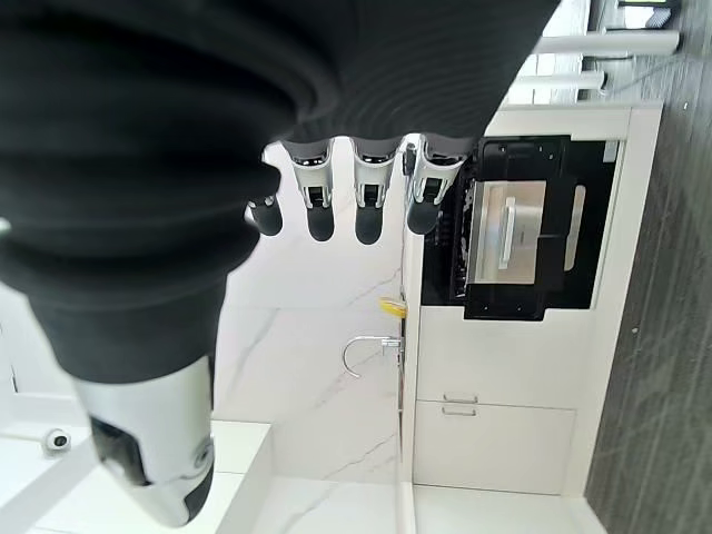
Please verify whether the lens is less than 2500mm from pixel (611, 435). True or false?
true

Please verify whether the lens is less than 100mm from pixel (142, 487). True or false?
true

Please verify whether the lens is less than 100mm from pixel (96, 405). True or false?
true

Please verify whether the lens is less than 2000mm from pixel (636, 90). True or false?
true

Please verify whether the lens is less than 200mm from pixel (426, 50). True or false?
true

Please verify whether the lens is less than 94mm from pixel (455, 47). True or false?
true

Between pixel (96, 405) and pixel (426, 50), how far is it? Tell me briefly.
Around 85mm, point to point.

